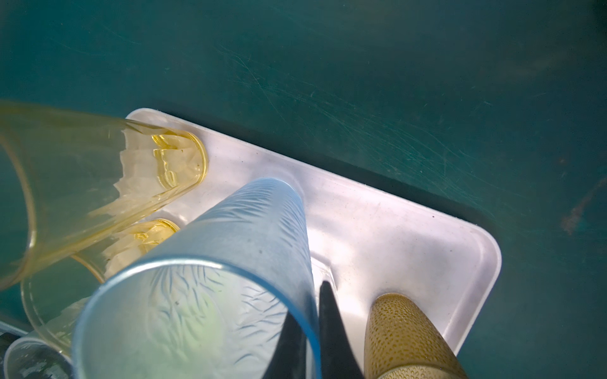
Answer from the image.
camera-to-pixel (451, 96) distance (centimetres)	18
camera-to-pixel (135, 133) distance (centimetres)	15
camera-to-pixel (377, 82) distance (centimetres)	19
camera-to-pixel (474, 153) distance (centimetres)	19
camera-to-pixel (348, 74) distance (centimetres)	19
camera-to-pixel (403, 76) distance (centimetres)	19
pixel (367, 228) camera range (centimetres)	21
